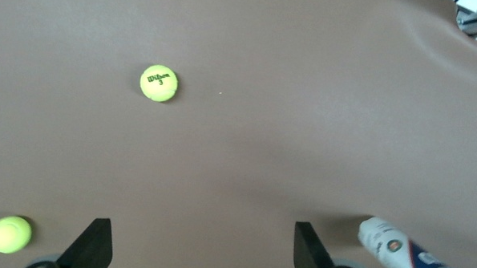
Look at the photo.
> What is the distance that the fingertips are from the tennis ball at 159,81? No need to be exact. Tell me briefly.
approx 44 cm
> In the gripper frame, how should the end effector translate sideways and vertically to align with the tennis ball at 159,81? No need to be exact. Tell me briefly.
You'd move 11 cm to the left and 10 cm up.
